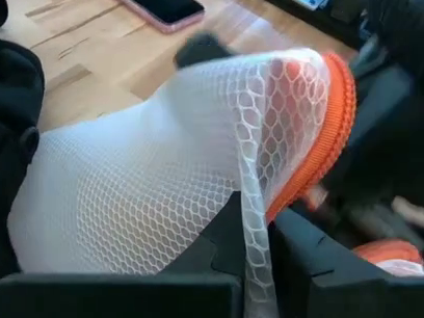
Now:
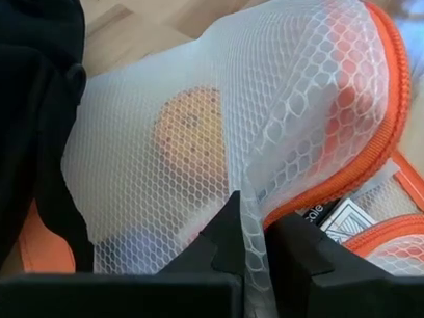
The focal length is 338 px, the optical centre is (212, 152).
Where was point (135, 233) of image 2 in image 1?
hidden
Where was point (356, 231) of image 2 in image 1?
hidden
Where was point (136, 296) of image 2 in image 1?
on the gripper
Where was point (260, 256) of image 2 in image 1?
on the gripper
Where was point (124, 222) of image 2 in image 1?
hidden
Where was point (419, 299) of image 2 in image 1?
on the gripper
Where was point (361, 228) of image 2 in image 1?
hidden
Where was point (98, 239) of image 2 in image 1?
hidden
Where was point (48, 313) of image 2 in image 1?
on the gripper
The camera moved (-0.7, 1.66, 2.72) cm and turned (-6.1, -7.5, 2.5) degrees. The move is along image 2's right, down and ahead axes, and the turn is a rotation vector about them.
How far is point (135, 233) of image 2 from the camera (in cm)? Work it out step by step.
Match in image 1: hidden, so can't triangulate
Depth by eye ≈ 17.6 cm
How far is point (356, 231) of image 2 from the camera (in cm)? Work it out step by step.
Match in image 1: hidden, so can't triangulate
Depth by eye ≈ 19.4 cm
